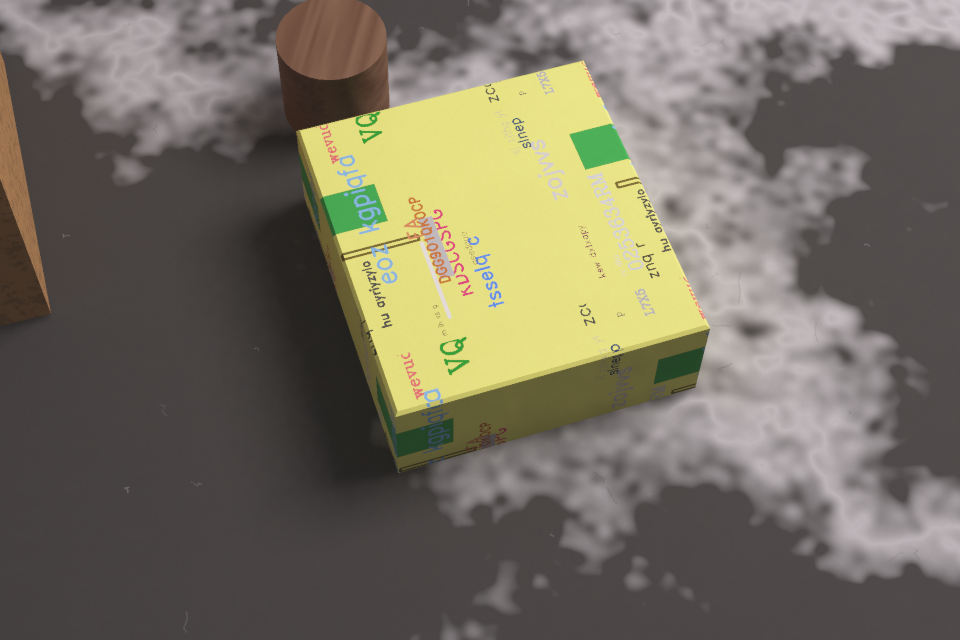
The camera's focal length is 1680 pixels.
> What distance is the box near [498, 264] from the camera at? Reply in plain English.
The box near [498, 264] sits about 15.4 inches away.
> Can you tell how far the cylinder near [332, 62] is from the camera? Reply in plain English.
It's roughly 16.8 inches from the lens.
> How far apart, point to point, are pixel [502, 594] and the cylinder near [332, 62]? Reply in plain English.
They're about 5.6 inches apart.
> How far away does pixel [325, 281] sit from the point where this was shot? Reply in plain English.
Approximately 16.7 inches.
> If I'm looking through this camera, how far away is pixel [313, 16]? Reply in plain English.
It's about 17.1 inches away.
